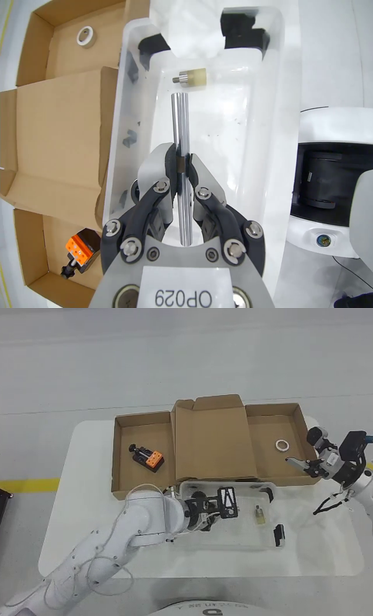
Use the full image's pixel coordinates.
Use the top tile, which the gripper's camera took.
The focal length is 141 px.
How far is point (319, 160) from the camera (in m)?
0.524
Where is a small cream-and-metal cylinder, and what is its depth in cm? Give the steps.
Position in the image: (192, 78)
Edges: (172, 81), (206, 76)
Apparent size = sqrt((206 - 172)^2 + (81 - 76)^2) = 34 px
Physical size ≈ 6.0 cm
Depth = focal length * physical size / apparent size = 141 * 6.0 / 34 = 24.9 cm
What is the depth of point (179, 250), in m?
0.060
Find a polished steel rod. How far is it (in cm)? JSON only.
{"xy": [180, 123], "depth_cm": 12.5}
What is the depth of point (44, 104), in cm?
27.3
